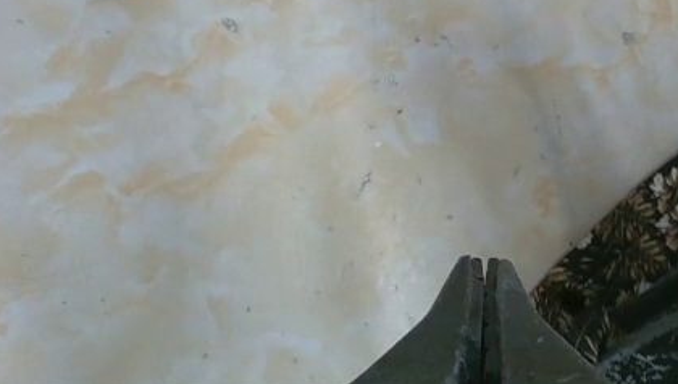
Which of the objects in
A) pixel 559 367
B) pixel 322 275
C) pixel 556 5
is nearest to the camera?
pixel 559 367

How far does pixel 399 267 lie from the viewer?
0.24 metres

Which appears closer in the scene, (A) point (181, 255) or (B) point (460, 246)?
(A) point (181, 255)

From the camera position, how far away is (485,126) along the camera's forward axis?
26.2 centimetres

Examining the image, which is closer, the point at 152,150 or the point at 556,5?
the point at 152,150

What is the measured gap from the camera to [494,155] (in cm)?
26.1

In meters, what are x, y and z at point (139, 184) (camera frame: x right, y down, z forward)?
(-0.059, -0.002, 0.229)

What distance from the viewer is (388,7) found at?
0.850 feet

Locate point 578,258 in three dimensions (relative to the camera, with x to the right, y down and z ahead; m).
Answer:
(0.093, 0.026, 0.260)

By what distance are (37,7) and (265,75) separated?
68mm

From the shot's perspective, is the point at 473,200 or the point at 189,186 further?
the point at 473,200

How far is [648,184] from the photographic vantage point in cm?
27.4

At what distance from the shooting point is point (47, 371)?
8.47 inches

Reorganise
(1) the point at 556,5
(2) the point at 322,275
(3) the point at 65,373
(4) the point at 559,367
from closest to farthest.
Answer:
(4) the point at 559,367 → (3) the point at 65,373 → (2) the point at 322,275 → (1) the point at 556,5

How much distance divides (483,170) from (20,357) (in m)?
0.16

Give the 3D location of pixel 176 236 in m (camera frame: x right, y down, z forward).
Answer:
(-0.048, 0.014, 0.229)

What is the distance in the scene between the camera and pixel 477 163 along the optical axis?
259 millimetres

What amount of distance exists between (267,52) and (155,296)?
87mm

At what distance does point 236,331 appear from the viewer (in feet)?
0.75

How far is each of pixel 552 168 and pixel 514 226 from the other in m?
0.03

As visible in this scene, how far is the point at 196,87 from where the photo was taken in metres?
0.24

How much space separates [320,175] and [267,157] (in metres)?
0.02

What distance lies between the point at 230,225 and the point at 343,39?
0.08m
